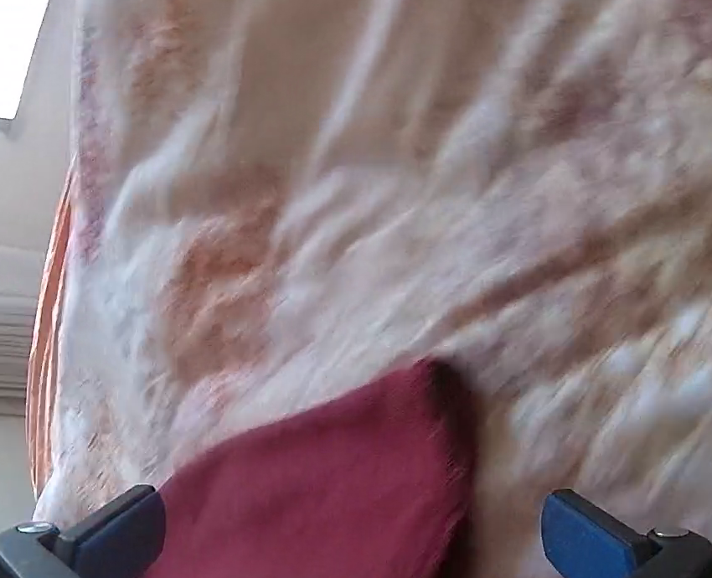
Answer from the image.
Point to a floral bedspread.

column 597, row 147

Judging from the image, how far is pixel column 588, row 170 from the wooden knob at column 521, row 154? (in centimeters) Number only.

Wooden knob not visible.

